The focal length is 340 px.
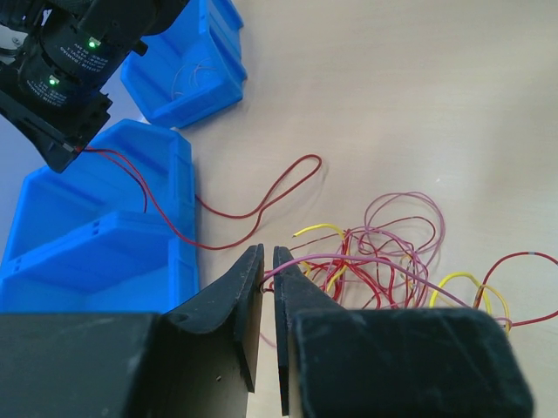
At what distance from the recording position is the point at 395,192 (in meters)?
0.353

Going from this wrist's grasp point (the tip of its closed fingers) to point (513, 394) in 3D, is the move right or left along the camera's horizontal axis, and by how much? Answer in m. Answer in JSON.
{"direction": "right", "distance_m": 0.026}

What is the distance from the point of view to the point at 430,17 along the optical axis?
0.425 metres

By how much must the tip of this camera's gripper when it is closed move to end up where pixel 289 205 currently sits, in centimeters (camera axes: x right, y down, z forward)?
(1.6, -2.7, 25.5)

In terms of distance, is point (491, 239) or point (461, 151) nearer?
point (491, 239)

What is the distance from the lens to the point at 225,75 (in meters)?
0.469

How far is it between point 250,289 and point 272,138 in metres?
0.383

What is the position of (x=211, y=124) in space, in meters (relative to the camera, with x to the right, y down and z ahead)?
(-0.109, -0.139, 0.532)

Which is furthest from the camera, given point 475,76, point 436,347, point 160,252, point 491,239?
point 160,252

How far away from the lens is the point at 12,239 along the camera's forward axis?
1.442 ft

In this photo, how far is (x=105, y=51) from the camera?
0.859 ft

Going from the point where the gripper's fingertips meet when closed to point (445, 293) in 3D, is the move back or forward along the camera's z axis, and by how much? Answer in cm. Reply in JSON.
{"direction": "forward", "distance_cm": 14.0}

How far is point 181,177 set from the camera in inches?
17.36

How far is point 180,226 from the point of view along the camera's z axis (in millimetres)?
399

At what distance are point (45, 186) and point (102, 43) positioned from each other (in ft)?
1.108

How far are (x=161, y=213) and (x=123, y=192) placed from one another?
7.54 inches

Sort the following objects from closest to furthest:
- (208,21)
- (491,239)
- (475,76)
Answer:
(491,239), (475,76), (208,21)

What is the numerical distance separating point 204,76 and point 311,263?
0.407 m

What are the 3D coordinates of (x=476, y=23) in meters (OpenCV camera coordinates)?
(0.226, -0.220, 0.391)

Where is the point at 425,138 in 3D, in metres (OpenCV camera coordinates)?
(0.154, -0.081, 0.363)

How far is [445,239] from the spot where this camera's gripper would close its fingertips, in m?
0.227

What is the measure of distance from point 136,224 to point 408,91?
0.345 meters

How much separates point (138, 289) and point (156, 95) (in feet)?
0.988

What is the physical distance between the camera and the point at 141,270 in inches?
17.92

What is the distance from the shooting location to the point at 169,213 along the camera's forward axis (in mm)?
403

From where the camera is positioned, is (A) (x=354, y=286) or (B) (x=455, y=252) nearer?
(B) (x=455, y=252)

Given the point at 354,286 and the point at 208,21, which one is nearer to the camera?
the point at 354,286
